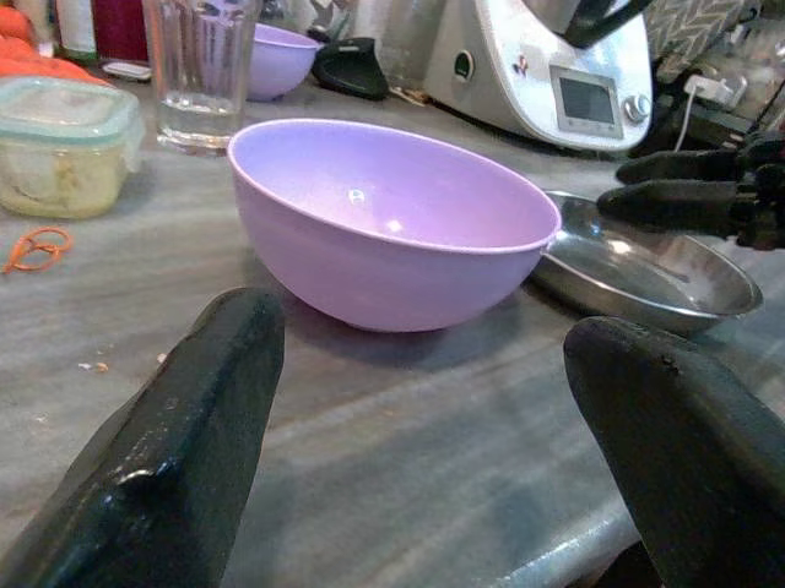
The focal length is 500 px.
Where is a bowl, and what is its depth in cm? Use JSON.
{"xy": [429, 219], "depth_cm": 26.9}
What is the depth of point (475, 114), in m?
0.655
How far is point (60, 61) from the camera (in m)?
0.383
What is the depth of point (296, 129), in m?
0.241
